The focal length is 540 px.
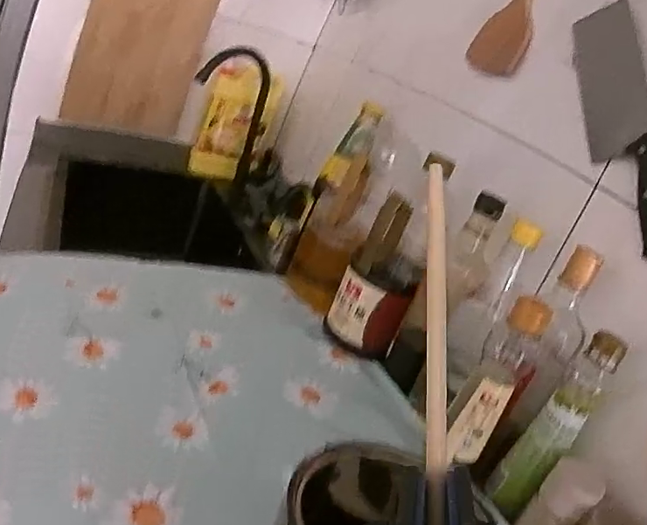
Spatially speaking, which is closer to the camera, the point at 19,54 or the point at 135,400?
the point at 135,400

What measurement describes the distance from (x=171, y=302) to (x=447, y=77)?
473mm

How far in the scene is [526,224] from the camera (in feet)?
1.643

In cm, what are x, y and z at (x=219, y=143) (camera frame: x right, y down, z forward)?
(-21.8, -24.4, 107.7)

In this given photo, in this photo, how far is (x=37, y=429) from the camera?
0.385 meters

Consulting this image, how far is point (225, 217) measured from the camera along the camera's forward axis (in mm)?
975

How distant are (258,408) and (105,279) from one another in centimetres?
26.3

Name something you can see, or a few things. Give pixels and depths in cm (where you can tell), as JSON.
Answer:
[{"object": "black metal utensil cup", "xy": [341, 474], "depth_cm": 23.3}, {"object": "cleaver", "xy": [621, 116], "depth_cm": 46.1}, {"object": "pale wooden chopstick", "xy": [434, 308]}]

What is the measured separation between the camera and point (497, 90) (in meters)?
0.634

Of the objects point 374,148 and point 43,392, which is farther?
point 374,148

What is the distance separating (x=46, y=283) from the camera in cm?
57.1

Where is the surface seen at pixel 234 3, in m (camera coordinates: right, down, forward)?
(-0.202, -0.531, 1.010)

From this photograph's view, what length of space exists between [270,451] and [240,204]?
0.618 m

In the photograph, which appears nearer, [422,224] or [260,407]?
[260,407]

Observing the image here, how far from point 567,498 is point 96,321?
495mm

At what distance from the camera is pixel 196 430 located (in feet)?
1.487

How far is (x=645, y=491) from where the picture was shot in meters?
0.393

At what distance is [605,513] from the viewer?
14.88 inches
